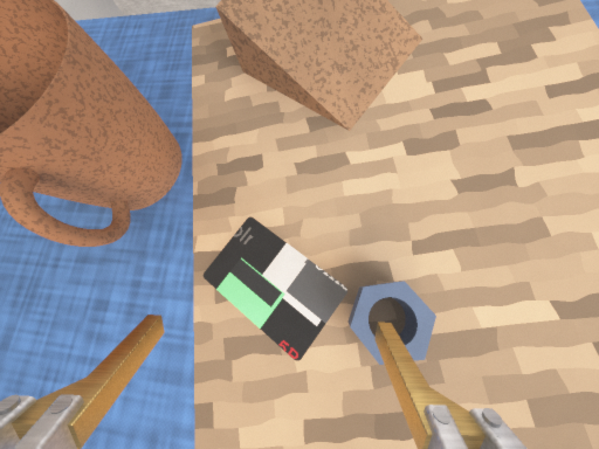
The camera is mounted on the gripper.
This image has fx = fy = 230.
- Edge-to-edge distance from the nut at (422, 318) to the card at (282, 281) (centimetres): 0.6
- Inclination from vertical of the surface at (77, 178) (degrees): 3
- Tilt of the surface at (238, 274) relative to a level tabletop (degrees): 0
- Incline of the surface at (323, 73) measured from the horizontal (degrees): 24
